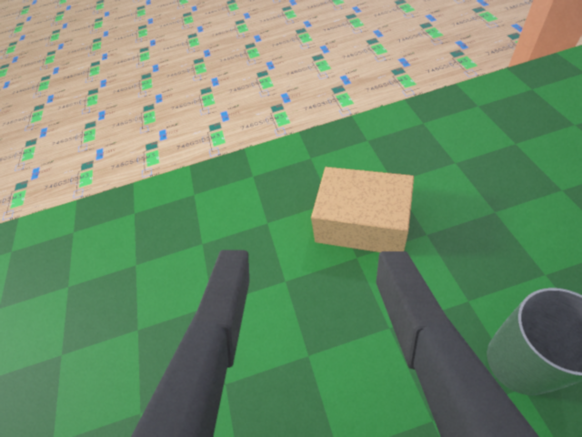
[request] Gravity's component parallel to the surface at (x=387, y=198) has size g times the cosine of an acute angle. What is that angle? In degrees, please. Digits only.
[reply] 90
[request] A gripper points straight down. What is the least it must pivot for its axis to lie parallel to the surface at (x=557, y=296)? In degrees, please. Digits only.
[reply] 0
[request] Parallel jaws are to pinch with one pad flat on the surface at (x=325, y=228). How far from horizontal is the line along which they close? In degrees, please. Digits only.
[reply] 0
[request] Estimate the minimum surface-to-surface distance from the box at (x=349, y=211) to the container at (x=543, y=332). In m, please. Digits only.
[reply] 0.08
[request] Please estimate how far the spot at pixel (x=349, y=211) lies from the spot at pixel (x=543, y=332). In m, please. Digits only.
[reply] 0.14
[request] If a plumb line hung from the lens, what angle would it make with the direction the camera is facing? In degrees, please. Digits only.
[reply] 36
